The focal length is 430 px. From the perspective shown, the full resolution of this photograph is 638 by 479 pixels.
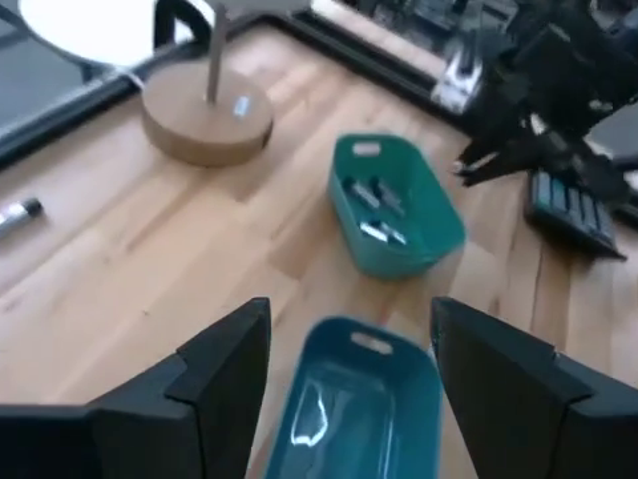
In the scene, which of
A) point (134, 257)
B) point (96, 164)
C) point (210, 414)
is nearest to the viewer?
point (210, 414)

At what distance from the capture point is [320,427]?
0.322m

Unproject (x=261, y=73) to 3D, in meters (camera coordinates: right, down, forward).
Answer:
(-0.079, -0.225, 0.585)

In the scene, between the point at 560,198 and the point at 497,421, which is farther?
the point at 560,198

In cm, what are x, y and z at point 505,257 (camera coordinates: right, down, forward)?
(21.7, 2.1, 49.9)

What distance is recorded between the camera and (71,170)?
1.315 feet

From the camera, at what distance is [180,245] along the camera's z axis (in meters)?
0.386

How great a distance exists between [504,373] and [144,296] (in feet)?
1.073

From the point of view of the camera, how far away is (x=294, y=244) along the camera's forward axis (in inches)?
16.68

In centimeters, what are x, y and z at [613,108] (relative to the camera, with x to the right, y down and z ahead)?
(21.8, -9.7, 31.8)

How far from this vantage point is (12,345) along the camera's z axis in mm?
299

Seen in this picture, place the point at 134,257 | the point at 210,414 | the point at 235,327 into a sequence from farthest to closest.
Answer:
the point at 134,257 > the point at 235,327 > the point at 210,414

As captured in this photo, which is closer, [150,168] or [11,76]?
[150,168]

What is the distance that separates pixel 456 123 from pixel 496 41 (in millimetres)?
280

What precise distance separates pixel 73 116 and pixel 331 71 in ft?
1.185

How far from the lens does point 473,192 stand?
558 mm

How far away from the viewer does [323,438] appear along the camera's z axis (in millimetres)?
318

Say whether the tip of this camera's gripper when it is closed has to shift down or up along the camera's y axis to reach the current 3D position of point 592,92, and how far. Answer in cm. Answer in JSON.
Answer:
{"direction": "up", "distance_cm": 12.8}

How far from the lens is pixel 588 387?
0.204 feet

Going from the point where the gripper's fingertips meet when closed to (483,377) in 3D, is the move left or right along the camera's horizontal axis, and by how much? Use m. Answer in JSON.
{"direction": "right", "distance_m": 0.021}

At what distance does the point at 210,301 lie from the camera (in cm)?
36.2

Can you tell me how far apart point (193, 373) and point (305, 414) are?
0.926ft

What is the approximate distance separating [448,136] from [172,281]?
17.48 inches

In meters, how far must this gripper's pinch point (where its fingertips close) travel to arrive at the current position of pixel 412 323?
0.313

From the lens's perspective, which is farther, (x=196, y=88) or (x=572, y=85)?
(x=196, y=88)

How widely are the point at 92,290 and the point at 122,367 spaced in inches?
2.76

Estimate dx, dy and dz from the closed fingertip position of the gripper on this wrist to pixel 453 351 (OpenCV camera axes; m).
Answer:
(0.019, 0.004, -0.018)
